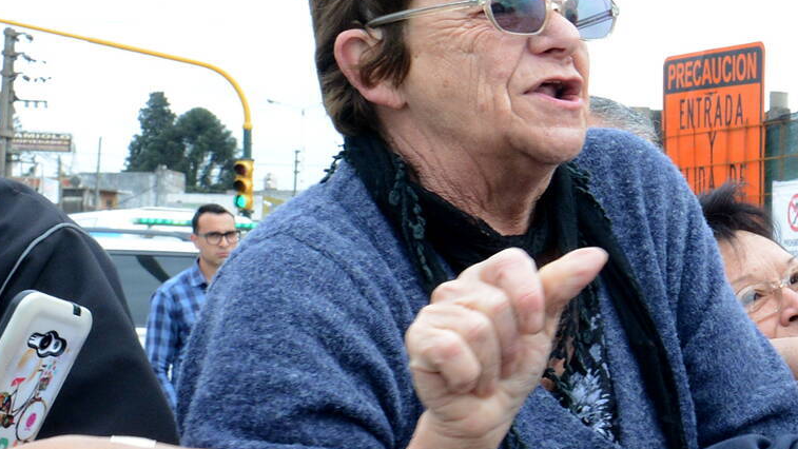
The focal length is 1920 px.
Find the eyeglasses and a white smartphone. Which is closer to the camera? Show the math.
Eyeglasses: pixel (529, 11), depth ≈ 143.8 cm
White smartphone: pixel (16, 376), depth ≈ 123.8 cm
Compare the depths: 123.8 < 143.8
Closer: white smartphone
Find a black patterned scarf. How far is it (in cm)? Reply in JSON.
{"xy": [546, 241], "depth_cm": 144.3}
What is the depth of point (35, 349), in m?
1.233
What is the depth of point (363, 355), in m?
1.257
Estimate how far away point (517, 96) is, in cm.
140.1
